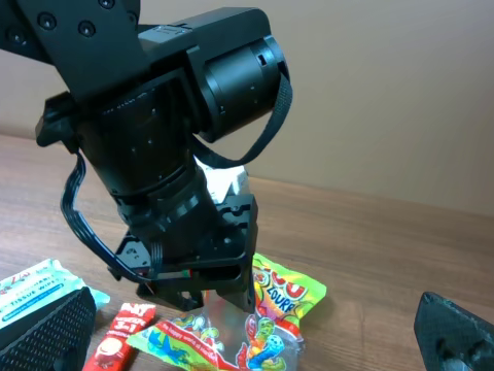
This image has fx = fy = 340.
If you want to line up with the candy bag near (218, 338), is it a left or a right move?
left
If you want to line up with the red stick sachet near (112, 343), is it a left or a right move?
left
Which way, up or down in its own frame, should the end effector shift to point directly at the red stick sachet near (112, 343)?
down
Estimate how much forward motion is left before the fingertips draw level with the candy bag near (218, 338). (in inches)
4.6
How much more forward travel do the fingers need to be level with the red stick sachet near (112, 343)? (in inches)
4.8
